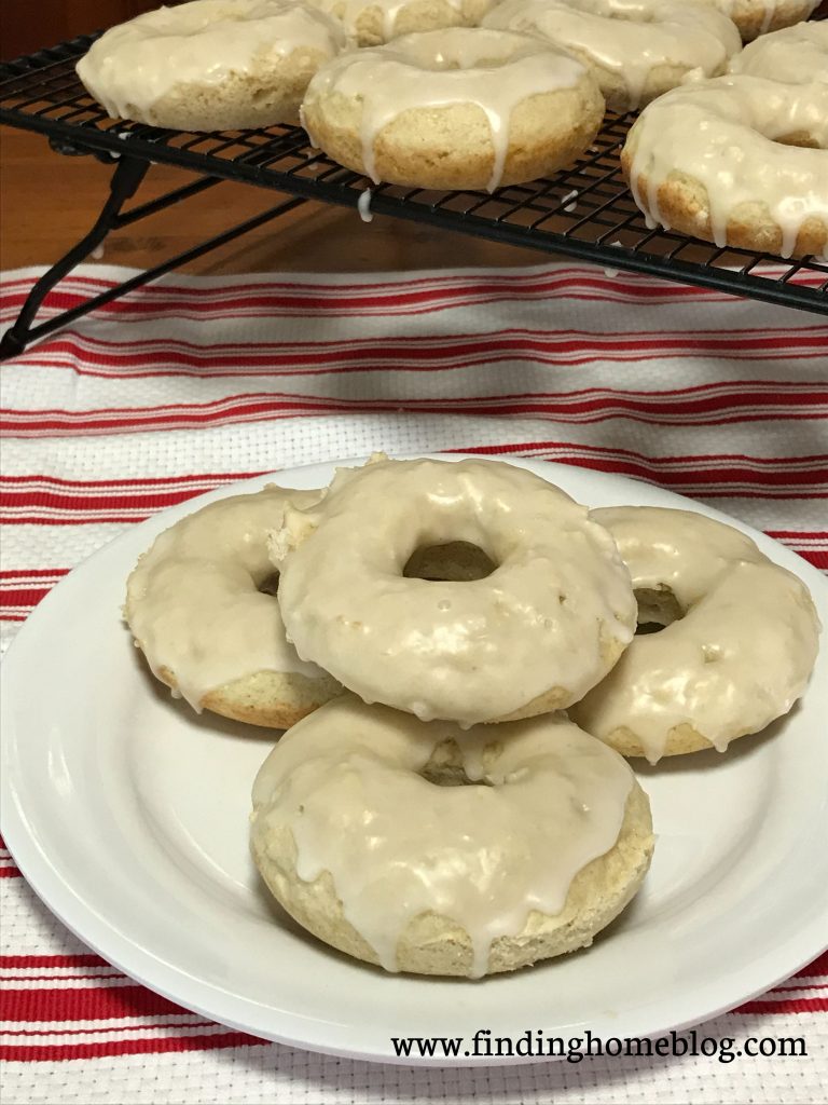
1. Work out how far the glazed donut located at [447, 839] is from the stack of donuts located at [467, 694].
3.2 centimeters
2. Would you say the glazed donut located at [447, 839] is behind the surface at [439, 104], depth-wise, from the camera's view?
No
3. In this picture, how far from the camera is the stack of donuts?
42.3 centimeters
